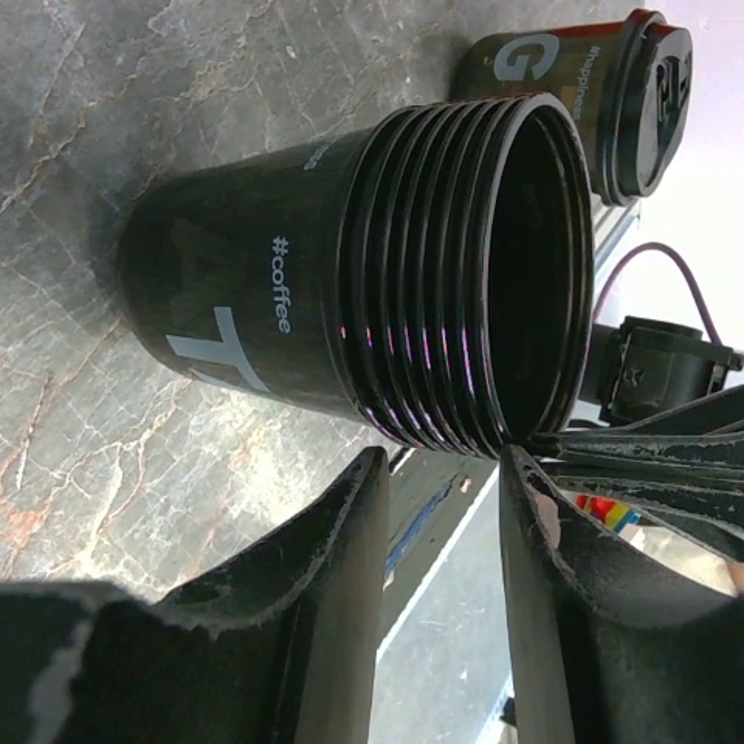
(1) Looking at the black cup @ (358, 267), how wide is it in cm? A rough figure will do.
Solution: 7 cm
(2) length the black cup @ (358, 267) please
Measure in cm. A rough figure will do.
Solution: 14 cm
(3) Need depth of the black cup @ (358, 267) from the camera. Measure in cm. A rough figure will do.
Solution: 14 cm
